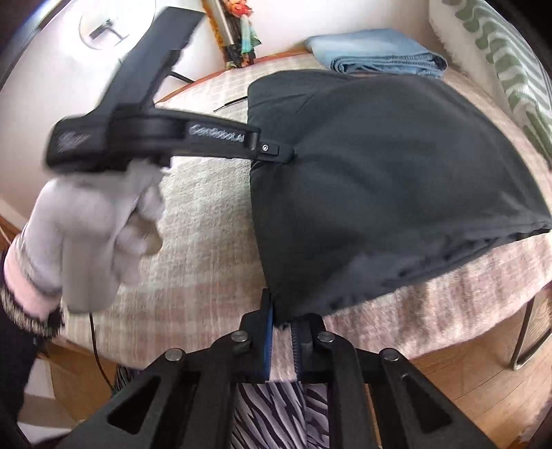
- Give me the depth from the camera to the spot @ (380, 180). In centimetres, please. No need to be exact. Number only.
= 12
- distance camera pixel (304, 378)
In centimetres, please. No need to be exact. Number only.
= 7
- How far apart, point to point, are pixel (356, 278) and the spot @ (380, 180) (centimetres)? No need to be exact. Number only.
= 6
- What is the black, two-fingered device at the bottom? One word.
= Gripper
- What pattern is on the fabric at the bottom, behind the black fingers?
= It has wavy black and white stripes, like a zebra's.
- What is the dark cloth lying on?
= It is lying on a bed with a beige checked cover.
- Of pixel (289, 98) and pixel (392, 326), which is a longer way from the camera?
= pixel (289, 98)
